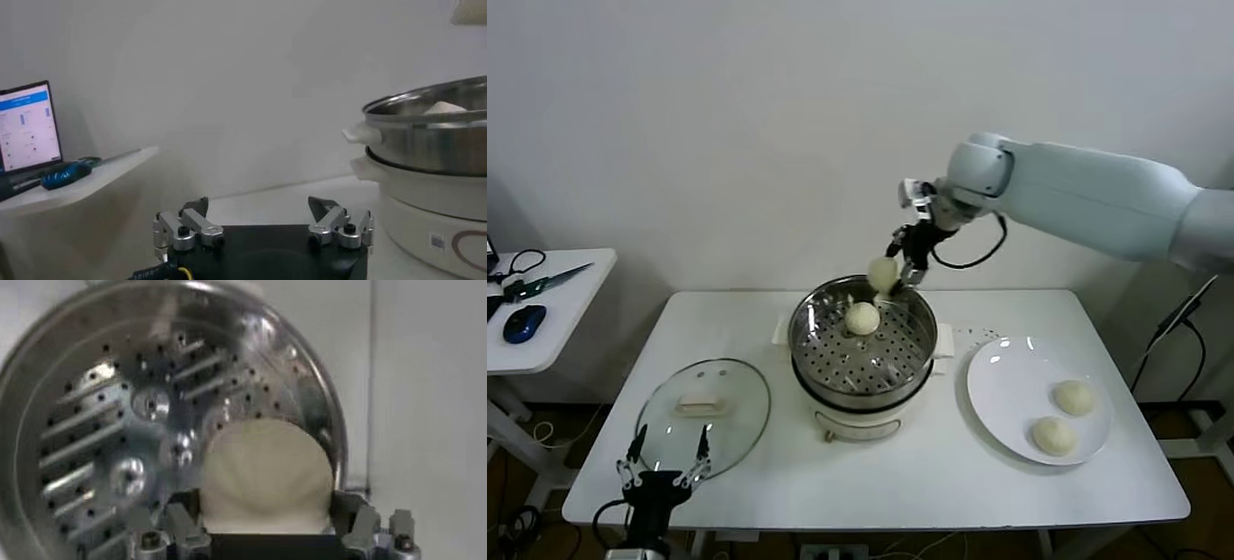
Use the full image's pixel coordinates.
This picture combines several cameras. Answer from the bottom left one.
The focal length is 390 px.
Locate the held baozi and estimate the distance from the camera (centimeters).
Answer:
[262, 473], 22.4 centimeters

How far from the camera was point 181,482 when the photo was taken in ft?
1.24

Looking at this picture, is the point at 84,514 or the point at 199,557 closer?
the point at 199,557

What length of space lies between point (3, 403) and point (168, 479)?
153mm

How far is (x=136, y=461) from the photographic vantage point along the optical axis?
370 millimetres

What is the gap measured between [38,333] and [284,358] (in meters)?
0.22

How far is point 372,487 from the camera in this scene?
1.917 feet

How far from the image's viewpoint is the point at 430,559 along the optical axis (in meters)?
0.45

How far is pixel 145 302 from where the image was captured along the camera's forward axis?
376 mm

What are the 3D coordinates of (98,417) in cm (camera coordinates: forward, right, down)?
(37.1, -13.9, -0.2)

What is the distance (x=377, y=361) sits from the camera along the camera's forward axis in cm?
64.2

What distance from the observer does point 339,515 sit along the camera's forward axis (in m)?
0.21

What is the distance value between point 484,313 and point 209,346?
325mm

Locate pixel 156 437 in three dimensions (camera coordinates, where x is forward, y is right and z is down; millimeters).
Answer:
(380, -85, 17)

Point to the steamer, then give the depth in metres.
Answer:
(91, 441), 0.364 metres

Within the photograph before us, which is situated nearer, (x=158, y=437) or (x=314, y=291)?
(x=158, y=437)

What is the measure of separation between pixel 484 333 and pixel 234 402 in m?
0.30

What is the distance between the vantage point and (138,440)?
0.38 metres

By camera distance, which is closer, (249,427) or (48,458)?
(249,427)
